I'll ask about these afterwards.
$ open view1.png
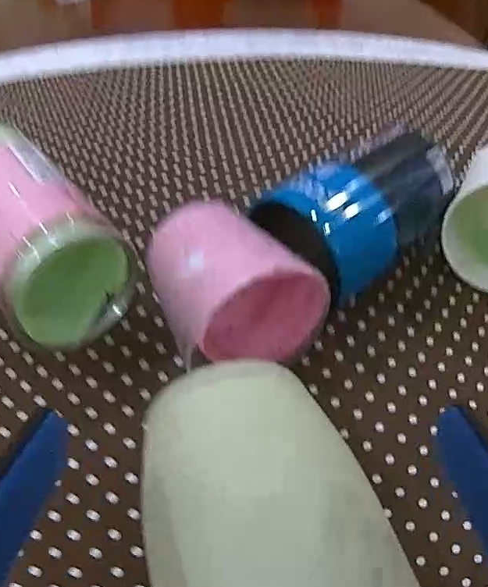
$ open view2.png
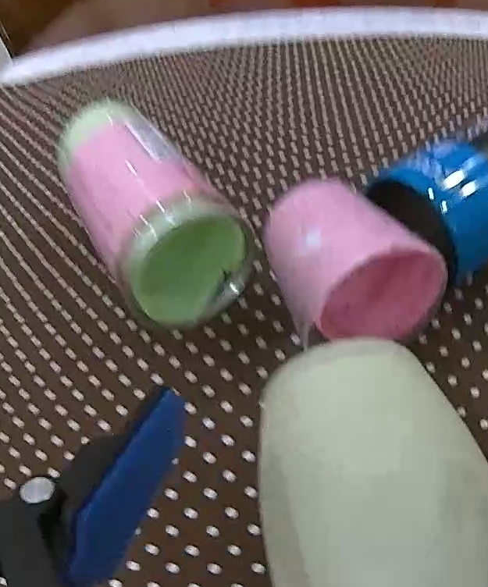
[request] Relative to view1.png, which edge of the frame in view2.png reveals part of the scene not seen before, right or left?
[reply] left
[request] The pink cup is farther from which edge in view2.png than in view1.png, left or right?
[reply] left
